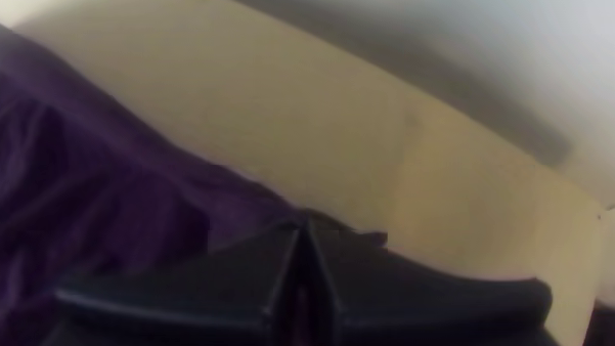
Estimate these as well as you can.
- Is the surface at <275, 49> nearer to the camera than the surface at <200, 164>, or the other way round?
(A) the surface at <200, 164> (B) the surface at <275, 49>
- (A)
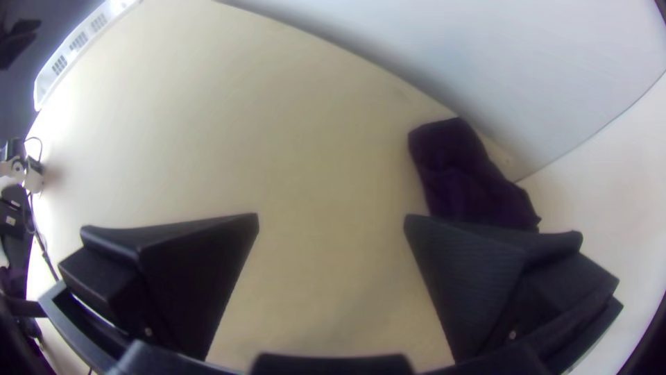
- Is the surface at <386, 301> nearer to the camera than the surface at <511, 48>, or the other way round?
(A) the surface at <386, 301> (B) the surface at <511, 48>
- (A)
